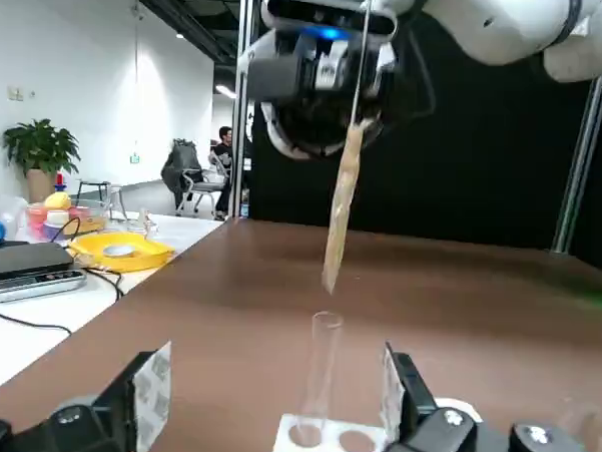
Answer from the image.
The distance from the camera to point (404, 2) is four hundred five millimetres.
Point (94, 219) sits one thousand twenty-three millimetres from the camera.
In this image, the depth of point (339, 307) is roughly seven hundred five millimetres.
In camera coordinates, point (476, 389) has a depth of four hundred eighty-four millimetres.
